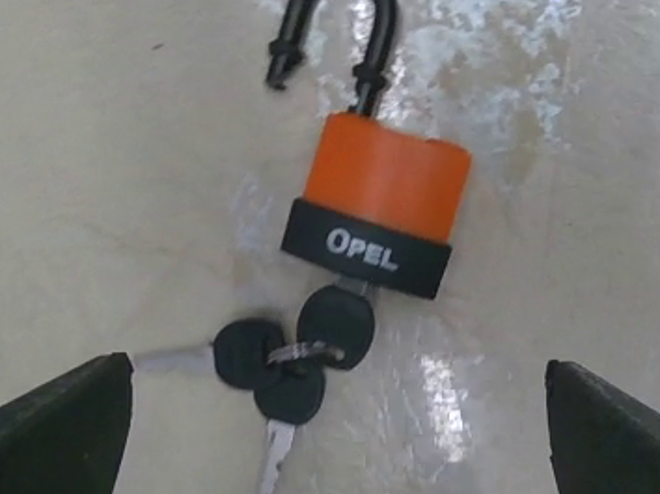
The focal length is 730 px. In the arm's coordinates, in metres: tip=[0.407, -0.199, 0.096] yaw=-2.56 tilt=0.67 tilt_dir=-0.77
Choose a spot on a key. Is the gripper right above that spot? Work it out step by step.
Key: at (338, 312)
Spot straight below the gripper: (389, 295)
Offset right in the image ≈ -0.013 m
Offset up in the image ≈ -0.001 m
Image right, in the arm's axes = (cos(yaw), sin(yaw)) = (cos(-2.56), sin(-2.56)) = (-0.836, -0.549)
Image up, in the arm's axes = (-sin(yaw), cos(yaw)) = (0.549, -0.836)
Move = offset right · image right + offset up · image up = -0.013 · (-0.836, -0.549) + (-0.001) · (0.549, -0.836) = (0.010, 0.008) m
New position = tip + move = (0.407, -0.199) + (0.010, 0.008) = (0.417, -0.191) m
Distance to move = √(0.010² + 0.008²) = 0.013 m
Lined up (within 0.02 m)? 0.013 < 0.02, so yes
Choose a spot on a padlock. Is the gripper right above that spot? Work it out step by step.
Padlock: at (371, 219)
Spot straight below the gripper: (389, 295)
Offset right in the image ≈ -0.002 m
Offset up in the image ≈ 0.026 m
Image right, in the arm's axes = (cos(yaw), sin(yaw)) = (cos(-2.56), sin(-2.56)) = (-0.836, -0.549)
Image up, in the arm's axes = (-sin(yaw), cos(yaw)) = (0.549, -0.836)
Move = offset right · image right + offset up · image up = -0.002 · (-0.836, -0.549) + 0.026 · (0.549, -0.836) = (0.016, -0.021) m
New position = tip + move = (0.407, -0.199) + (0.016, -0.021) = (0.423, -0.220) m
Distance to move = √(0.016² + (-0.021)²) = 0.026 m
Lined up (within 0.02 m)? 0.026 ≥ 0.02, so no
